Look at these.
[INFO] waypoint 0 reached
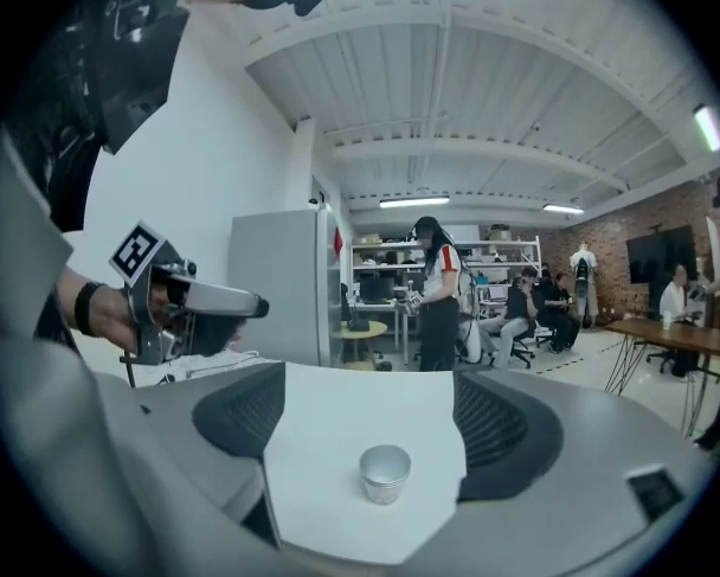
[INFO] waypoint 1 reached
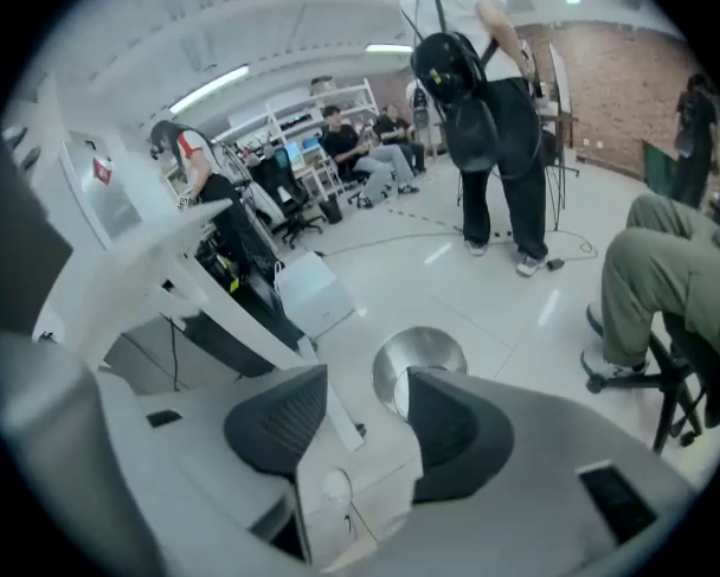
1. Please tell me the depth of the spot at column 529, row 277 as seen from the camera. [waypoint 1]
2.2 feet
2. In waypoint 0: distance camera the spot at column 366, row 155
6.2 feet
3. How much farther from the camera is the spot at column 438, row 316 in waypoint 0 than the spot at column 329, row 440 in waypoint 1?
2.0 feet
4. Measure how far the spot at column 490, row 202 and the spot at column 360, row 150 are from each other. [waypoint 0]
9.4 feet
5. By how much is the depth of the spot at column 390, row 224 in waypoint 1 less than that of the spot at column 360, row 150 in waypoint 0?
1.0 feet
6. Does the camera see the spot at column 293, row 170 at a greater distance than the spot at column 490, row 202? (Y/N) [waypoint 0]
N
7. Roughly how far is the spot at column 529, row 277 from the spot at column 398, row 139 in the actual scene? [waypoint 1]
8.9 feet
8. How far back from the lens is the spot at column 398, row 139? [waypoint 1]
7.2 feet
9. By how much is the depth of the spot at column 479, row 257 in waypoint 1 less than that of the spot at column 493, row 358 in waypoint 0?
3.6 feet
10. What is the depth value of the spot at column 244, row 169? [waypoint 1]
3.3 feet
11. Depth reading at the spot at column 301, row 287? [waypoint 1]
2.9 feet
